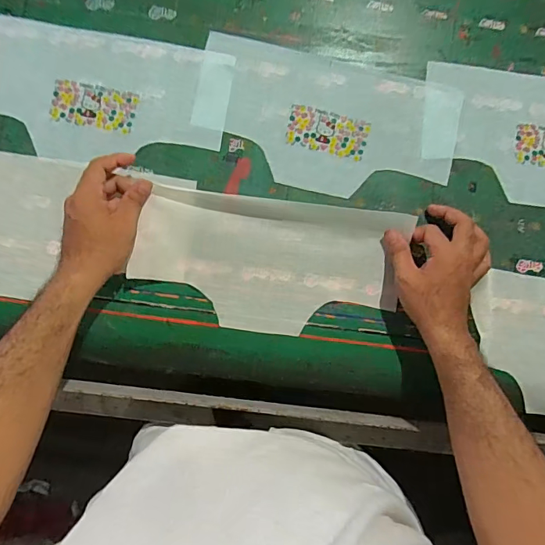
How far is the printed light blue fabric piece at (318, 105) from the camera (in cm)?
52.2
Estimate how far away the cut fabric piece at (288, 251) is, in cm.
50.3
